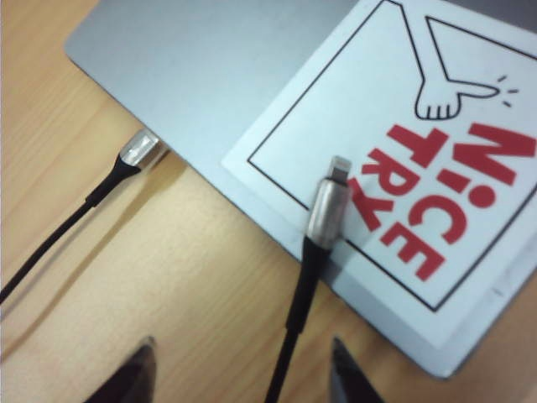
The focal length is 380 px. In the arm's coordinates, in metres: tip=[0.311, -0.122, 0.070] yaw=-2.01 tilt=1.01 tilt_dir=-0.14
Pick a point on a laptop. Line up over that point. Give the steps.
Laptop: pixel (210, 75)
Spot straight below the gripper: (271, 359)
Offset right in the image ≈ -0.026 m
Offset up in the image ≈ 0.106 m
Image right, in the arm's axes = (cos(yaw), sin(yaw)) = (cos(-2.01), sin(-2.01)) = (-0.425, -0.905)
Image up, in the arm's axes = (-sin(yaw), cos(yaw)) = (0.905, -0.425)
Move = offset right * image right + offset up * image up = -0.026 * (-0.425, -0.905) + 0.106 * (0.905, -0.425) = (0.107, -0.022) m
Goal = tip + move = (0.311, -0.122) + (0.107, -0.022) = (0.418, -0.144) m
Length of the move = sqrt(0.107^2 + (-0.022)^2) = 0.109 m
Lined up to begin with (within 0.02 m)? 0.109 >= 0.02, so no
